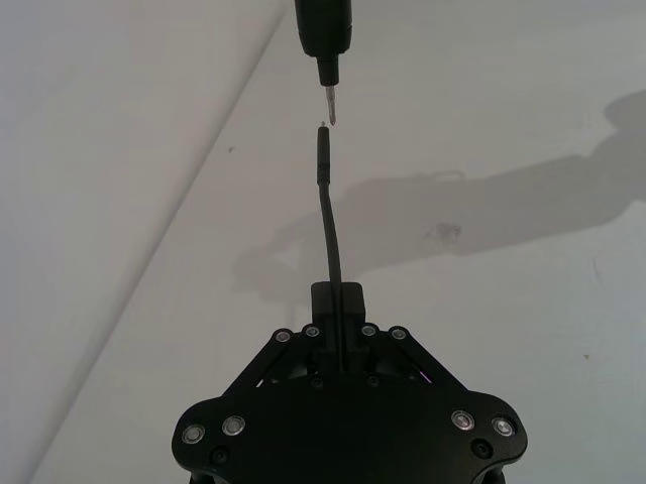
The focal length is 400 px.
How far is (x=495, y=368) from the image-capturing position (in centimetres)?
23.5

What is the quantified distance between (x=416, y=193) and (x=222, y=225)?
19.6 centimetres

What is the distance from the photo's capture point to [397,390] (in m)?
0.111

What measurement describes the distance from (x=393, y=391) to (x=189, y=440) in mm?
55

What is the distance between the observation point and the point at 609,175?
0.977ft

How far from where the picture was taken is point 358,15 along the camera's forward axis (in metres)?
0.609

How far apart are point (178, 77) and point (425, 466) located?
49.3cm

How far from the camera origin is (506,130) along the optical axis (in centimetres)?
36.0

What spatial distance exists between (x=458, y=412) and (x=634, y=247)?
23.2cm

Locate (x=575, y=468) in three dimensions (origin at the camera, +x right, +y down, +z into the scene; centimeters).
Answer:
(12.6, 11.2, 19.5)

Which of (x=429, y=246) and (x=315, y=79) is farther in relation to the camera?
(x=315, y=79)

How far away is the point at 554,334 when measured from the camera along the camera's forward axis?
238 millimetres

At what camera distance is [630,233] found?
26.4 centimetres

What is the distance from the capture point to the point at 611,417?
204 mm

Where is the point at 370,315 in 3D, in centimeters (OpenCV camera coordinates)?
(3.5, 5.1, 28.3)

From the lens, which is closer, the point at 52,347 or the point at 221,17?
the point at 52,347

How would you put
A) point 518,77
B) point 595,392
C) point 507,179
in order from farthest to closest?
1. point 518,77
2. point 507,179
3. point 595,392

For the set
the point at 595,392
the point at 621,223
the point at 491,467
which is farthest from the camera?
the point at 621,223

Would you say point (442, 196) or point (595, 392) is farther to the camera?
point (442, 196)

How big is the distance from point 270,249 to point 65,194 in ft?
0.623

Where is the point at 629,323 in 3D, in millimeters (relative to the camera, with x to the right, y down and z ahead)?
(180, 47, 230)

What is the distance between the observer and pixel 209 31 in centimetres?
51.0

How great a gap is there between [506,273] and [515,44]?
320 millimetres
